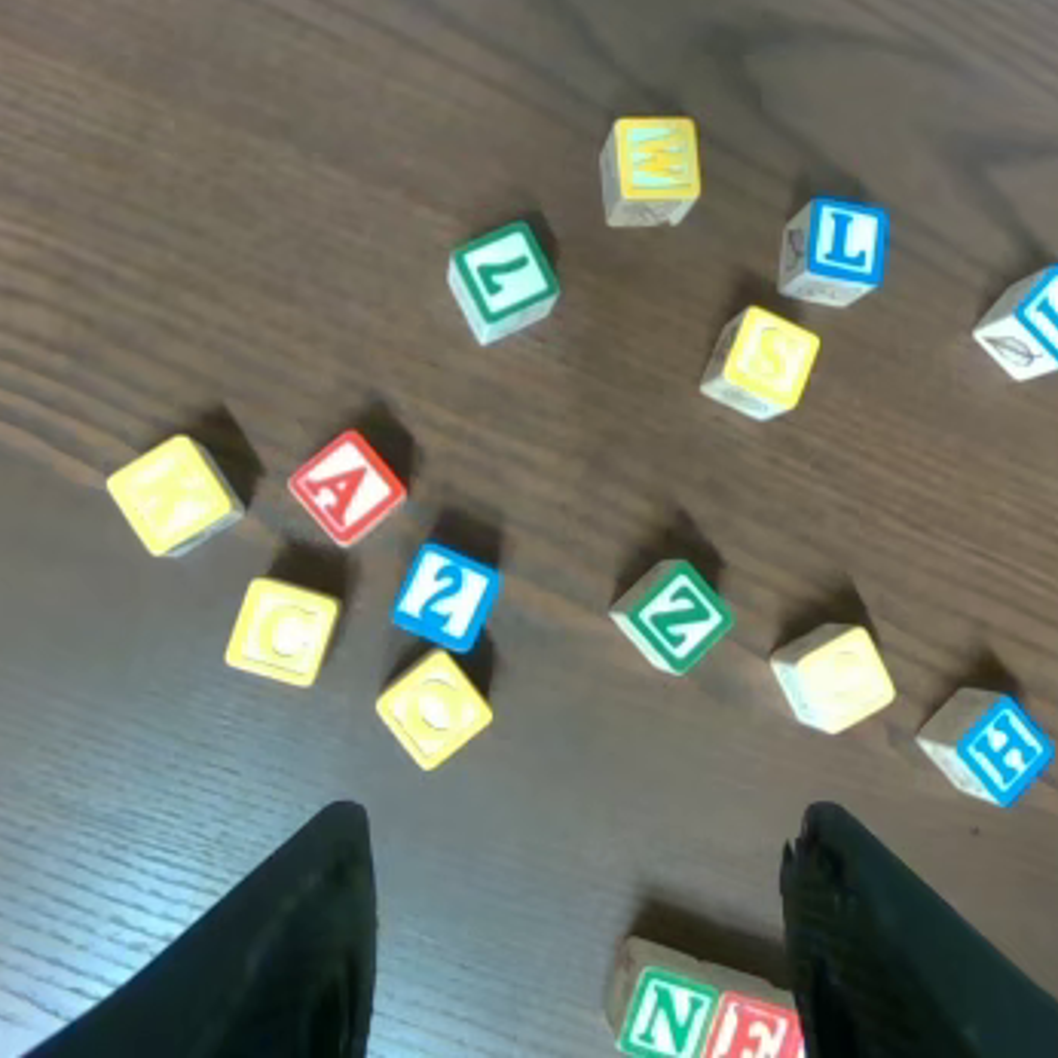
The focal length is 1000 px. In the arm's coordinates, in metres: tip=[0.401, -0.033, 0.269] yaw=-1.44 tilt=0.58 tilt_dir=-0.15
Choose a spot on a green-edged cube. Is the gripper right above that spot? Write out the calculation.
Green-edged cube: at (499, 267)
Spot straight below the gripper: (433, 679)
Offset right in the picture ≈ 0.019 m
Offset up in the picture ≈ 0.144 m
Picture right, in the arm's axes = (cos(yaw), sin(yaw)) = (cos(-1.44), sin(-1.44)) = (0.130, -0.991)
Picture up, in the arm's axes = (-sin(yaw), cos(yaw)) = (0.991, 0.130)
Move = offset right × picture right + offset up × picture up = 0.019 × (0.130, -0.991) + 0.144 × (0.991, 0.130) = (0.145, 0.000) m
Goal = tip + move = (0.401, -0.033) + (0.145, 0.000) = (0.546, -0.033) m
Distance to move = √(0.145² + 0.000²) = 0.145 m
Lined up (within 0.02 m)? 0.145 ≥ 0.02, so no
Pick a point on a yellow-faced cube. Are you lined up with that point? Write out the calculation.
Yellow-faced cube: at (175, 496)
Spot straight below the gripper: (433, 679)
Offset right in the picture ≈ -0.086 m
Offset up in the picture ≈ 0.060 m
Picture right, in the arm's axes = (cos(yaw), sin(yaw)) = (cos(-1.44), sin(-1.44)) = (0.130, -0.991)
Picture up, in the arm's axes = (-sin(yaw), cos(yaw)) = (0.991, 0.130)
Move = offset right × picture right + offset up × picture up = -0.086 × (0.130, -0.991) + 0.060 × (0.991, 0.130) = (0.048, 0.093) m
Goal = tip + move = (0.401, -0.033) + (0.048, 0.093) = (0.449, 0.060) m
Distance to move = √(0.048² + 0.093²) = 0.105 m
Lined up (within 0.02 m)? 0.105 ≥ 0.02, so no
